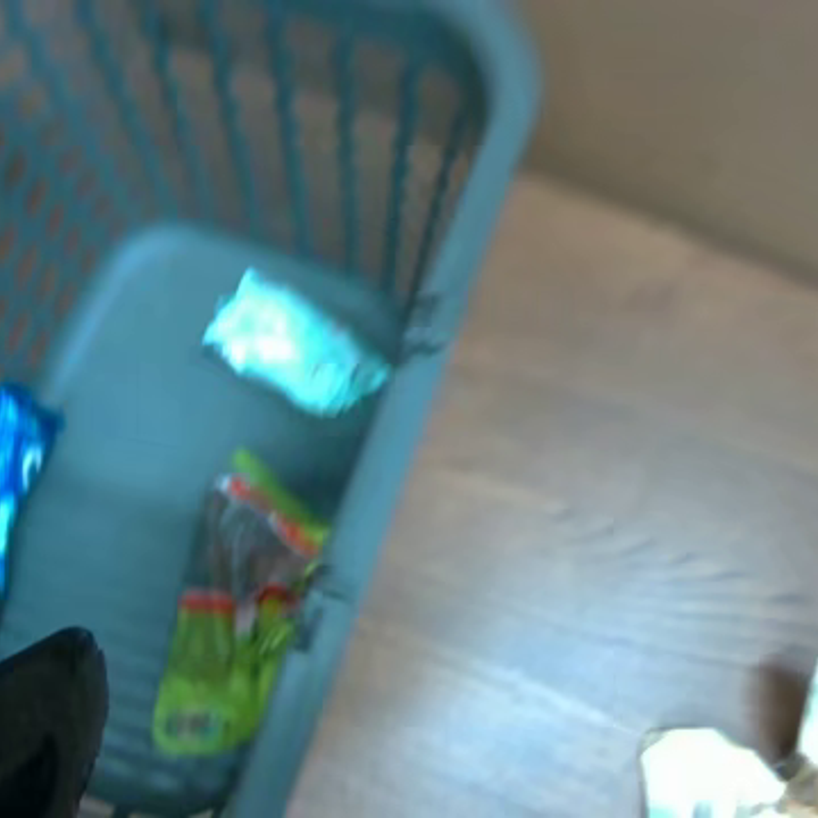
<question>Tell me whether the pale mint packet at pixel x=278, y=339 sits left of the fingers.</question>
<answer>Yes.</answer>
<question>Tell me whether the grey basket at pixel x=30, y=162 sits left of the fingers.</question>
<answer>Yes.</answer>
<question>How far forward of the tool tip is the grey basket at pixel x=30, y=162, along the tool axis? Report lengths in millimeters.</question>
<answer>371 millimeters.</answer>
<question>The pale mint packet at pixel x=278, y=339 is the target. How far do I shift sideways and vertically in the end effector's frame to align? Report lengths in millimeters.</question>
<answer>Left by 126 millimeters / down by 98 millimeters.</answer>
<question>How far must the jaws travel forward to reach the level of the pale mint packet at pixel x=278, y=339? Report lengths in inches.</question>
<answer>15.1 inches.</answer>
